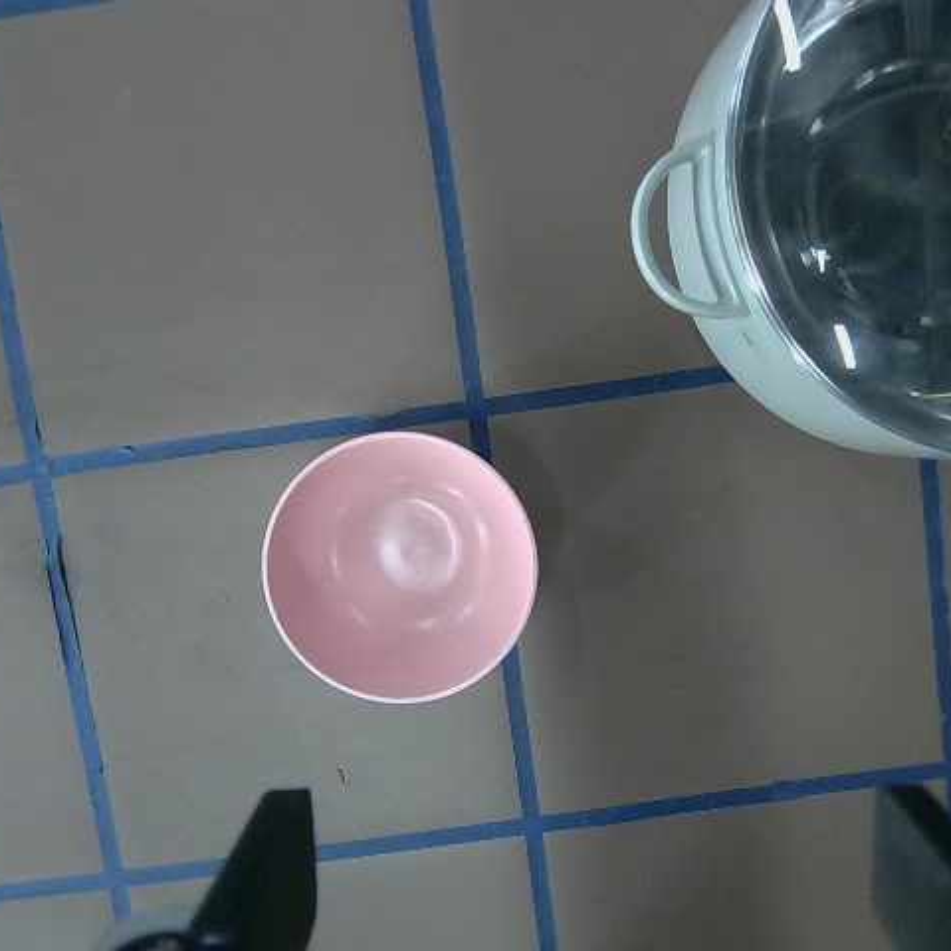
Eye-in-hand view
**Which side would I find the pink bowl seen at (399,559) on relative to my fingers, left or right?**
left

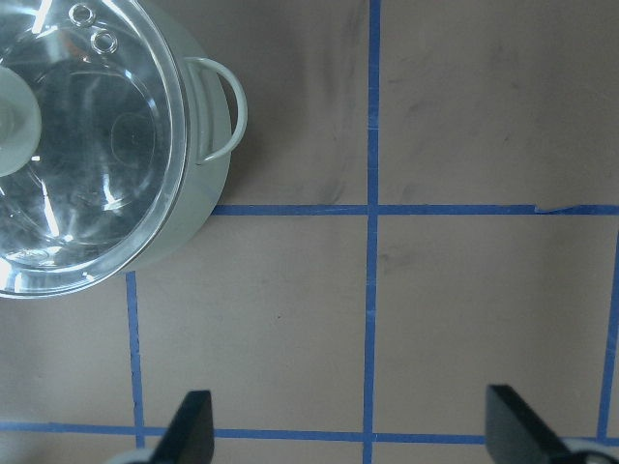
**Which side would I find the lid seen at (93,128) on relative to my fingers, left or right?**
left

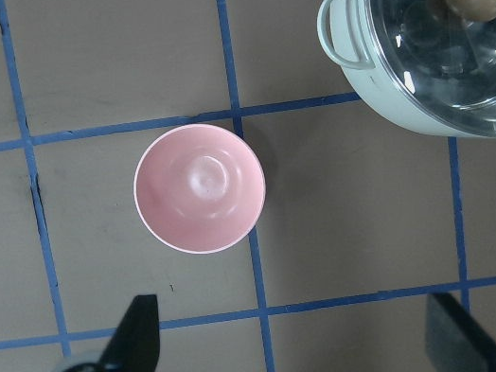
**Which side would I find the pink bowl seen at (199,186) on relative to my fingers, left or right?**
left

